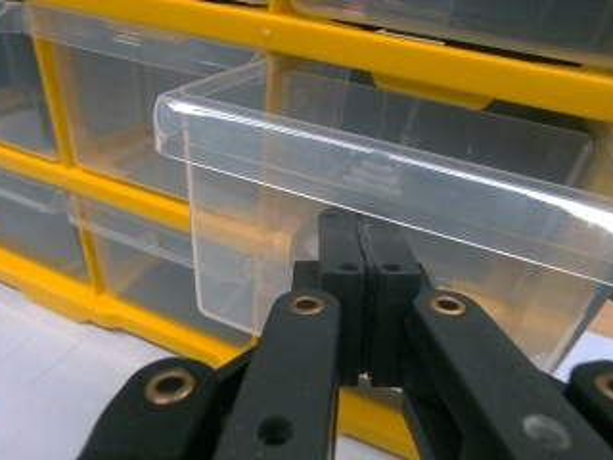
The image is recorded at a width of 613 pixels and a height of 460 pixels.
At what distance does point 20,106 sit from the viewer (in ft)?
0.743

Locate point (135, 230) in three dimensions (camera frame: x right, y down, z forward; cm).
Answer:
(-9.3, 0.1, 22.9)

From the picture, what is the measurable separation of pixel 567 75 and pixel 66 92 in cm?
21.7

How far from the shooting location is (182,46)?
16.3 cm

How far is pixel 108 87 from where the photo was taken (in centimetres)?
20.0

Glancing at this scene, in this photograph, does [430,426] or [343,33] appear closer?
[430,426]

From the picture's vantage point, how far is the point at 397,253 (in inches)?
3.51

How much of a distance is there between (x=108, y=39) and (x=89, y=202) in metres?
0.098

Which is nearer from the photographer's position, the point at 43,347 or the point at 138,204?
the point at 138,204

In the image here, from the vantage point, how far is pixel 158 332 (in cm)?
26.6

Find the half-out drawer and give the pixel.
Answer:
[412, 183]

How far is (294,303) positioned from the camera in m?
0.076

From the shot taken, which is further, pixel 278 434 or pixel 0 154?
pixel 0 154

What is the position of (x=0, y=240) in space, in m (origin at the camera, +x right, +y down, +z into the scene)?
(-0.222, 0.008, 0.306)

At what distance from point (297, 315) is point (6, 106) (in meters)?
0.241

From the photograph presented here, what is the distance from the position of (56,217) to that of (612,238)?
0.284 metres

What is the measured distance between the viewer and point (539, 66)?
4.82 inches

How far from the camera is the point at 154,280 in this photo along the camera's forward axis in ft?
0.841
